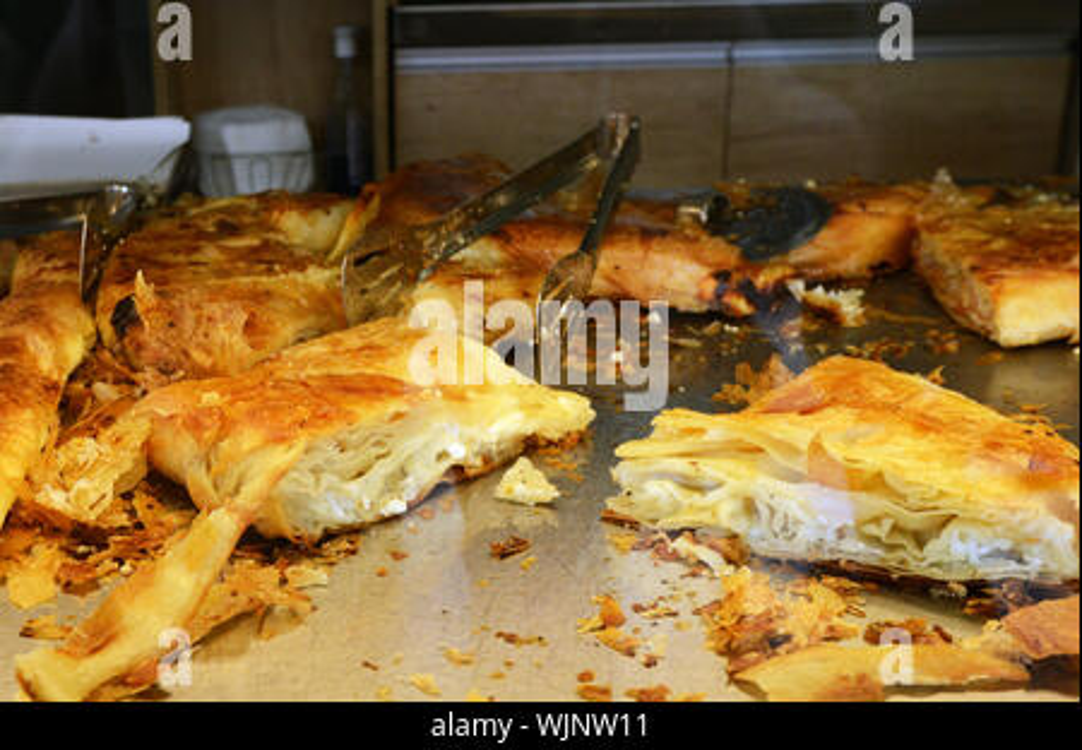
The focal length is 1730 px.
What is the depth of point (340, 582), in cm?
128.2
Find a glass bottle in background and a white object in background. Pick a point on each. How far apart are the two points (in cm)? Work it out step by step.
Glass bottle in background: pixel (347, 118), depth ≈ 182.6 cm
White object in background: pixel (253, 150), depth ≈ 172.3 cm
Gap in the image plane ≈ 9.4 cm
Depth gap = 182.6 - 172.3 = 10.3 cm
Total distance = sqrt(gap in the image plane^2 + depth gap^2) = sqrt(9.4^2 + 10.3^2) = 13.9 cm
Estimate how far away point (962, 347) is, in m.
1.611
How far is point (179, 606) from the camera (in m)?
1.189
